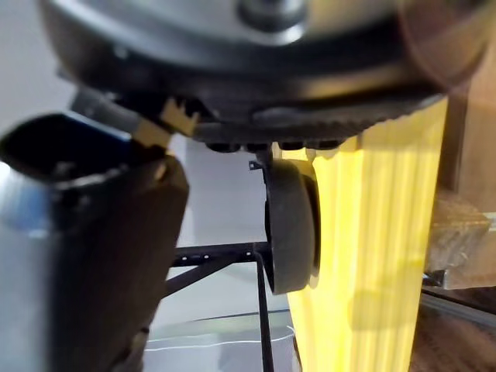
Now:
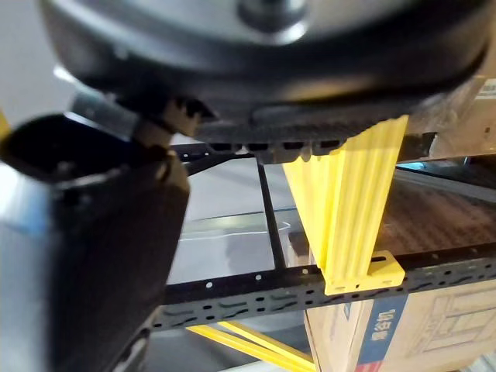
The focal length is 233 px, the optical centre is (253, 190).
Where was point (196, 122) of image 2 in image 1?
on the gripper
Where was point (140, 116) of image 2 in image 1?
on the gripper
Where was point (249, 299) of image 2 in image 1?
out of view
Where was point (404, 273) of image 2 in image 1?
out of view
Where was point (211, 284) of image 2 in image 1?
out of view
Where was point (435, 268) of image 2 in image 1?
out of view
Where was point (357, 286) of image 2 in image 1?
out of view
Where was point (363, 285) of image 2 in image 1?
out of view
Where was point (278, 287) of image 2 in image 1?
out of view
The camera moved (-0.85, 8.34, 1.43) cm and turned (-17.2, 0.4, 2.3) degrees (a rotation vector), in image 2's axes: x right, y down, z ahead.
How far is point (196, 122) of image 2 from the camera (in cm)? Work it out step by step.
In image 1: it moves with the camera, so can't triangulate
Estimated depth ~ 6.1 cm
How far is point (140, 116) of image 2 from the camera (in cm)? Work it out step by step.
In image 1: it moves with the camera, so can't triangulate
Estimated depth ~ 5.0 cm
